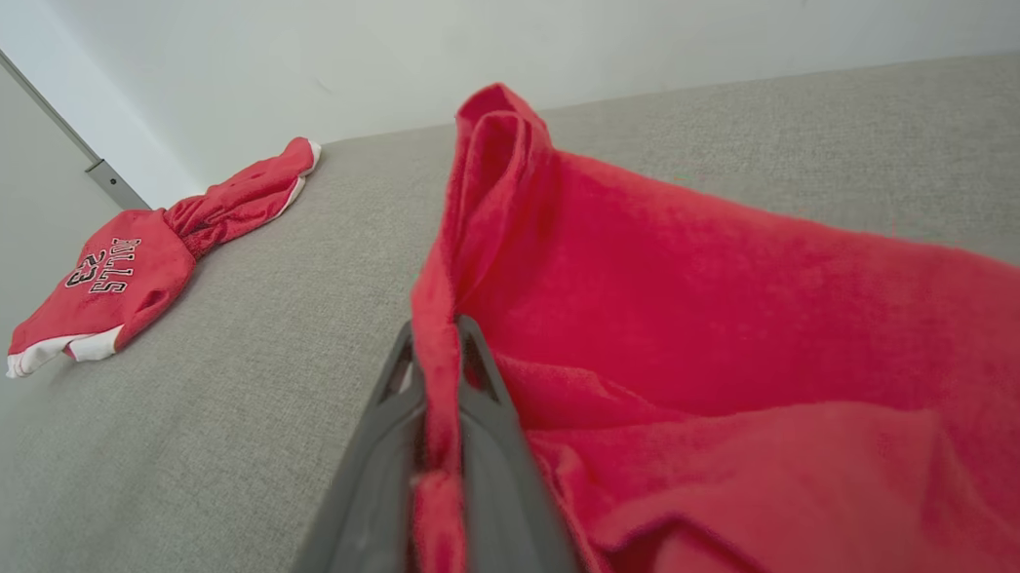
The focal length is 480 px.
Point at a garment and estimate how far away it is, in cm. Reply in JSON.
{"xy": [140, 253], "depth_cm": 38.9}
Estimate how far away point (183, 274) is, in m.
0.375
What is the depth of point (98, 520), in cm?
25.2
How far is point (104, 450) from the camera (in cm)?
28.8
